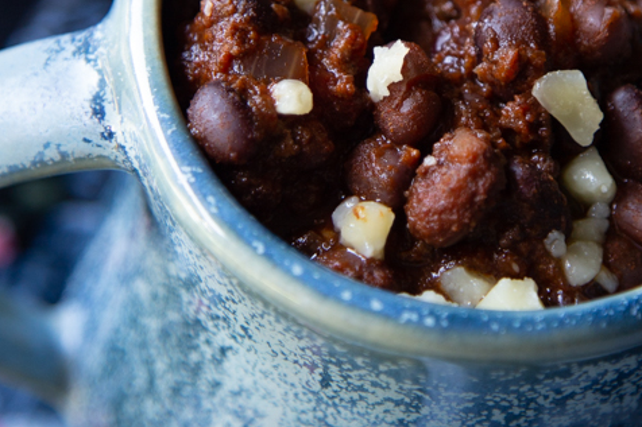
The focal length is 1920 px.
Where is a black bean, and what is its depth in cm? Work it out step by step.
Location: (455, 187)
Opposite edges: (424, 241), (484, 135)
Span in the image = sqrt((484 - 424)^2 + (241 - 135)^2) = 122 px
Real span ≈ 1.4 cm
Distance from the camera = focal length * real span / span in the image = 1920 * 1.4 / 122 = 22.0 cm
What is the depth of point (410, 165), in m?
0.219
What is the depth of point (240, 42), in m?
0.219
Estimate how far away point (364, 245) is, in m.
0.217
